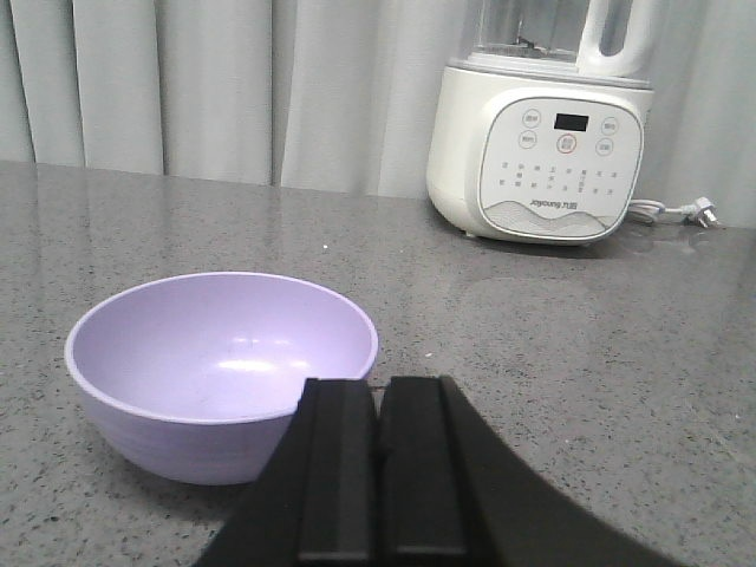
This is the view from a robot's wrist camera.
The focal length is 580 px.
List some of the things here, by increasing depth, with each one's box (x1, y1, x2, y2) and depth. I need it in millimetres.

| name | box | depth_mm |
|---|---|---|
| purple plastic bowl | [65, 272, 378, 484] | 306 |
| white blender | [426, 0, 666, 245] | 535 |
| white curtain | [0, 0, 756, 226] | 709 |

